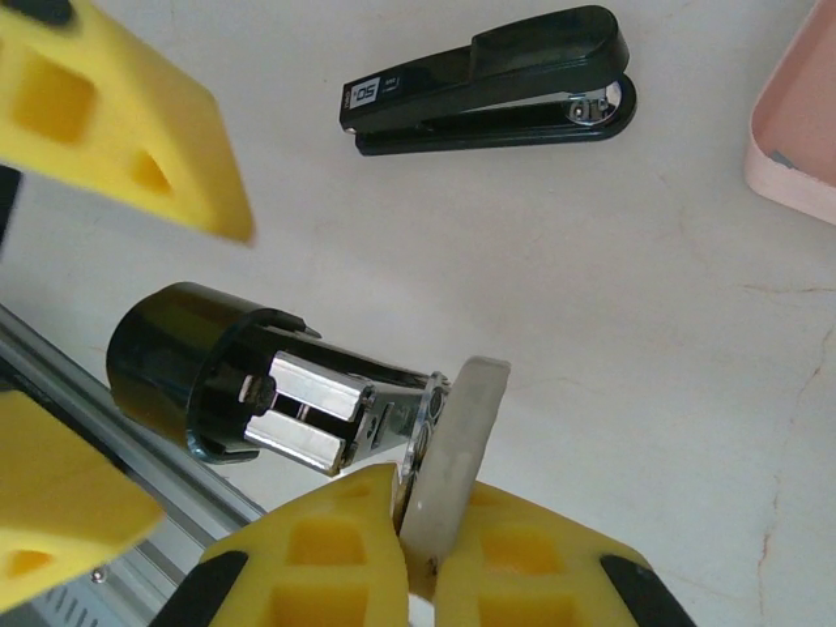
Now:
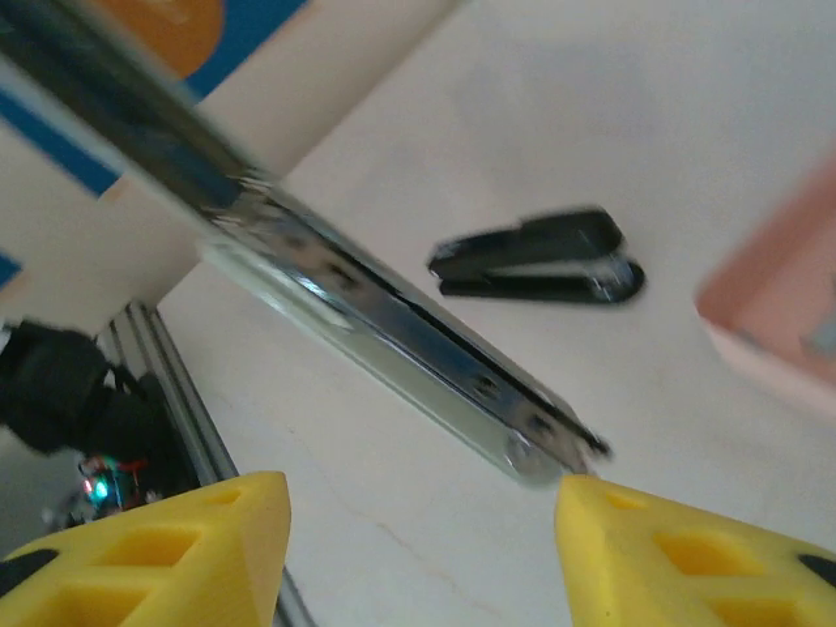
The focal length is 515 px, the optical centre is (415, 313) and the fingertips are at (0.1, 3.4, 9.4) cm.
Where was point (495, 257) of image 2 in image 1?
[439, 100]
